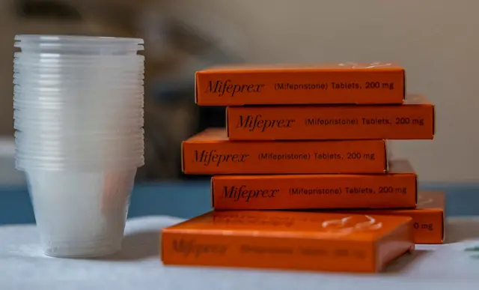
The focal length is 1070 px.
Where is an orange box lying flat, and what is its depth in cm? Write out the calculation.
Position in the image: (289, 240)
Edge pixels: (163, 240), (410, 240)
Size in pixels = 410 - 163 = 247 px
Real size ≈ 10.8 cm
Depth = focal length · real size / size in pixels = 1070 · 10.8 / 247 = 46.8 cm
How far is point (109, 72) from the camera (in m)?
0.492
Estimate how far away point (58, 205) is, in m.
0.493
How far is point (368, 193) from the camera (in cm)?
51.8
